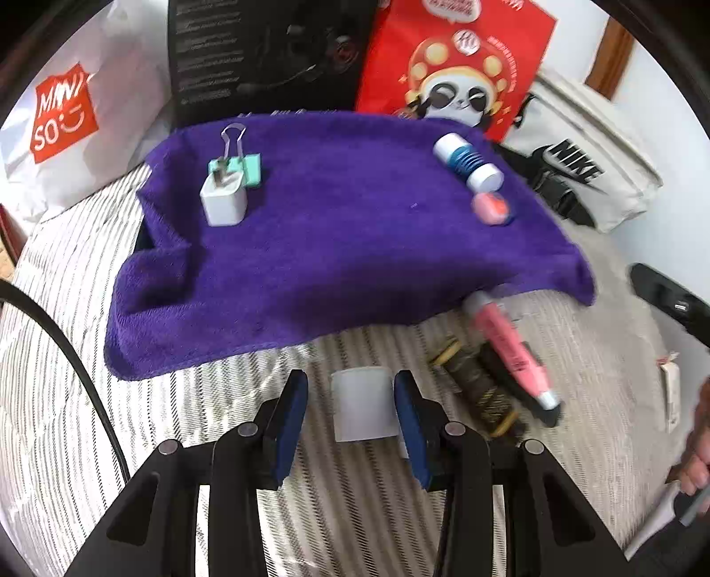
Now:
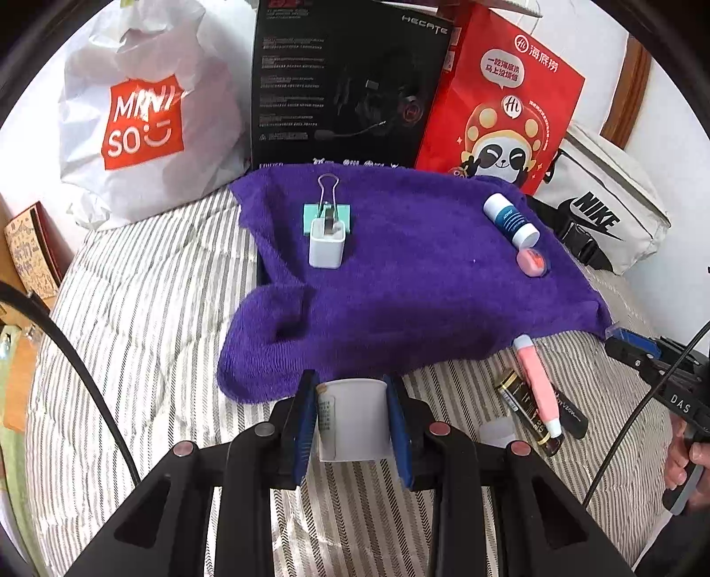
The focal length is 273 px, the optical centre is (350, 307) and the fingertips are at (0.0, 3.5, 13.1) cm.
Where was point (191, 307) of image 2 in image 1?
[103, 284]
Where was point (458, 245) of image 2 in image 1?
[398, 191]
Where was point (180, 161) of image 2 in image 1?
[98, 141]
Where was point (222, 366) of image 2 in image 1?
[108, 342]
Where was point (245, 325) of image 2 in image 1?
[115, 296]
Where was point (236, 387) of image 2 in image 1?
[120, 363]
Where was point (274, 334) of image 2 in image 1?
[139, 302]
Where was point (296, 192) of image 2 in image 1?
[210, 150]
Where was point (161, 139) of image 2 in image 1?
[76, 124]
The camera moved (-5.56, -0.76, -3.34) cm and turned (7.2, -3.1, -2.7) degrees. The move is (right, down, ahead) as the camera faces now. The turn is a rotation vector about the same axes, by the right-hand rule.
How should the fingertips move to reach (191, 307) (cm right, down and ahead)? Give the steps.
Same point in image 1: (103, 284)
Lens distortion: too large to triangulate
Estimated depth ≈ 18.0 cm
Right of the camera ≈ -11.9 cm
Down from the camera ≈ 0.0 cm
Offset = (right, down, depth) − fingertips = (-11.9, 0.0, 18.0) − (0.0, 3.5, 13.1) = (-11.9, -3.5, 4.9) cm
Would the fingertips close on that exact spot? no
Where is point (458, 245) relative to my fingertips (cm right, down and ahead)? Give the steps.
Same point in image 1: (398, 191)
Lens distortion: too large to triangulate
Estimated depth ≈ 25.8 cm
Right of the camera ≈ 11.0 cm
Down from the camera ≈ -6.3 cm
Offset = (right, down, depth) − fingertips = (11.0, -6.3, 25.8) − (0.0, 3.5, 13.1) = (11.0, -9.8, 12.7) cm
Would the fingertips close on that exact spot? no
